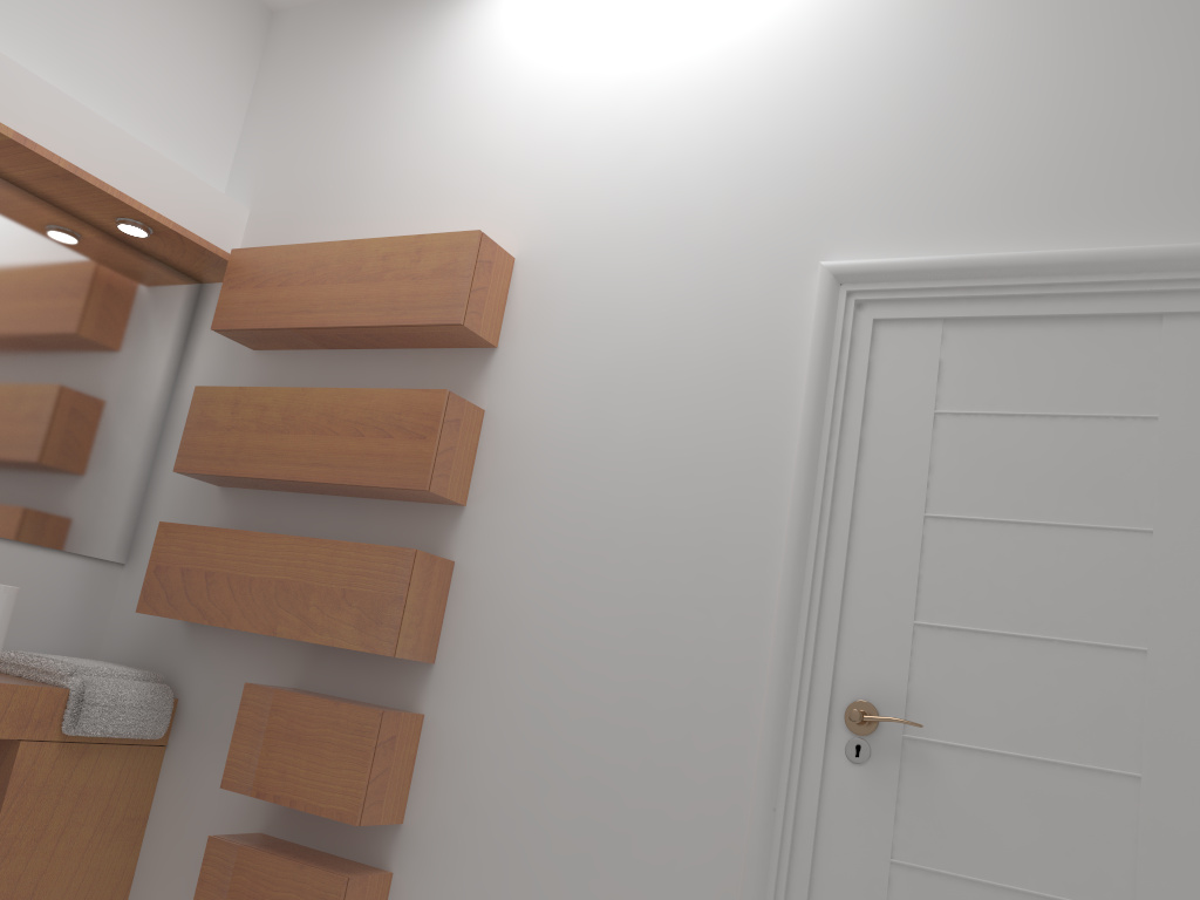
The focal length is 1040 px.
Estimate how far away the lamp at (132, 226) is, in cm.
283.6
